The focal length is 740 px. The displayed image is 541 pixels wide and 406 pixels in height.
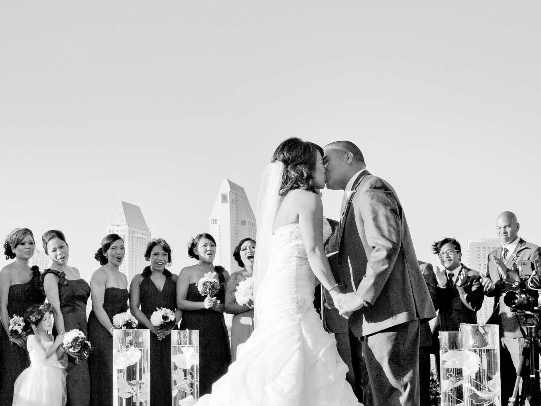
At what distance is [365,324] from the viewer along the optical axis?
5604 mm

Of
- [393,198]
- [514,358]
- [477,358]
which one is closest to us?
[477,358]

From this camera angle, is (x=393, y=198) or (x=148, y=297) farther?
(x=148, y=297)

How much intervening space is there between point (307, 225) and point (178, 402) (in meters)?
1.80

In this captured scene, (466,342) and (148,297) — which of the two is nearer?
(466,342)

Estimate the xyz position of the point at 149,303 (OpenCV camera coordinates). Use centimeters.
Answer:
(-160, 133, 977)

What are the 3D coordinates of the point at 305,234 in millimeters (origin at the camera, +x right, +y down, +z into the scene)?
(275, 250, 5878)

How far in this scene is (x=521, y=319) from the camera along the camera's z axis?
7.96 m

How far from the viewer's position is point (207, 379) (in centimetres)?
979

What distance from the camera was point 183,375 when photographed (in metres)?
5.97

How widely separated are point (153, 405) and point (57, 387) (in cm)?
131

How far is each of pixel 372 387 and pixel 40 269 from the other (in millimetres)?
5714

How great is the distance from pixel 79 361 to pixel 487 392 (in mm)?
5890

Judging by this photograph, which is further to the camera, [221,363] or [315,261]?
[221,363]

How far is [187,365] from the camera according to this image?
5957 mm

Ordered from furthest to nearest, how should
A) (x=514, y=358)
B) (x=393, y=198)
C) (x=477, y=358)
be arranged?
1. (x=514, y=358)
2. (x=393, y=198)
3. (x=477, y=358)

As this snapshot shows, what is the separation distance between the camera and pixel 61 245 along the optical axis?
9744mm

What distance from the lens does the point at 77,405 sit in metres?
9.10

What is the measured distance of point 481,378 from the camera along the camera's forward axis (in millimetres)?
4767

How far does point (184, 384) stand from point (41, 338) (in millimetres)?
3909

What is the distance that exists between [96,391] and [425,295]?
5.26 meters

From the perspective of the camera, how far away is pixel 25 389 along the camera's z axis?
8944 mm

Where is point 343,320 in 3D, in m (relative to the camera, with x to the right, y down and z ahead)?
(0.66, 1.06, 6.64)
